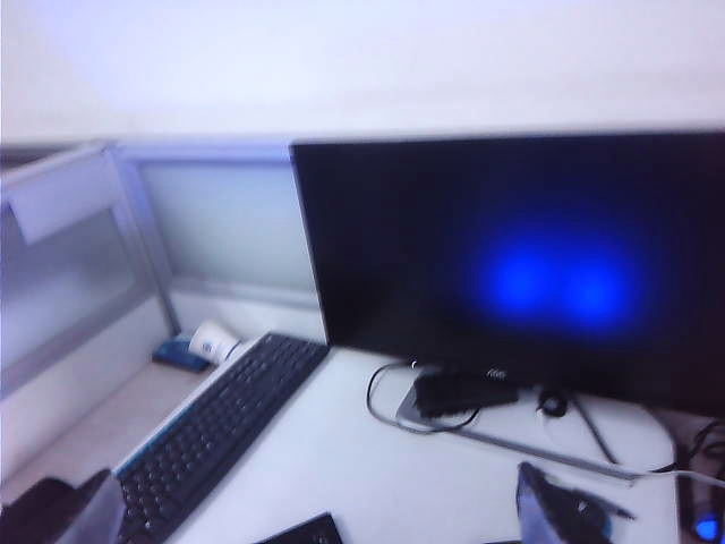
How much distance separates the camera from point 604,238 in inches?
21.52

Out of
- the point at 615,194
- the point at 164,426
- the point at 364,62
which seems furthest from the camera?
the point at 164,426

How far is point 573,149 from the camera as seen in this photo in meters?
0.52

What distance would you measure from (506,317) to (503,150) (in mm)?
213

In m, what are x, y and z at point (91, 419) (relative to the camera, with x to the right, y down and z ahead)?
(-0.506, 0.273, 0.944)

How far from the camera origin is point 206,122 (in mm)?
904

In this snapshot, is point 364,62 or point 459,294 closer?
point 459,294

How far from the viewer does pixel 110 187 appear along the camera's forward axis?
96.0 centimetres

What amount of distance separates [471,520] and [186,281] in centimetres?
72.3

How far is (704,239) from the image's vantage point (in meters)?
0.50

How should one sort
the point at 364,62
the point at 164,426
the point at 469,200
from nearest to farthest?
the point at 469,200 → the point at 364,62 → the point at 164,426

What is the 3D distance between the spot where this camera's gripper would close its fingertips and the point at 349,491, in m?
0.63

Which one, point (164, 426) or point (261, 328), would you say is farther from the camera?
point (261, 328)

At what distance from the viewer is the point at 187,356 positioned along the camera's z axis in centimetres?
104.5

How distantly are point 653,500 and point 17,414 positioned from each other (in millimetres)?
940

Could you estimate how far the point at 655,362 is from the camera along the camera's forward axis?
584 millimetres

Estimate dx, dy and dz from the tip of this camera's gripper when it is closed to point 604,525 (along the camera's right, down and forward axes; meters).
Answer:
(0.045, 0.002, -0.016)

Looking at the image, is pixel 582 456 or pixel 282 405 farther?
pixel 282 405

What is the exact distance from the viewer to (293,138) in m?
0.81

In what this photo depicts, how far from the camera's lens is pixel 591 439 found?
69.2 cm

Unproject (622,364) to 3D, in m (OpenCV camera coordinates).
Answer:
(0.296, 0.110, 0.604)

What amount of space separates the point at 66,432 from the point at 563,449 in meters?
0.83

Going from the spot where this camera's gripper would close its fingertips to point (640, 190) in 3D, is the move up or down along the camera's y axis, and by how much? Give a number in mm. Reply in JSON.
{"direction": "up", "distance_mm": 115}

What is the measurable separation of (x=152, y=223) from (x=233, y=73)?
358 millimetres

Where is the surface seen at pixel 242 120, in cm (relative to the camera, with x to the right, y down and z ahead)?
(-21.2, -25.2, 86.9)

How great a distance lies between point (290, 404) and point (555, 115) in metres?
0.58

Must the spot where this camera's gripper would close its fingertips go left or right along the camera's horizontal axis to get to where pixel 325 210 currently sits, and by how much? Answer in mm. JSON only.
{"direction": "left", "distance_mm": 50}
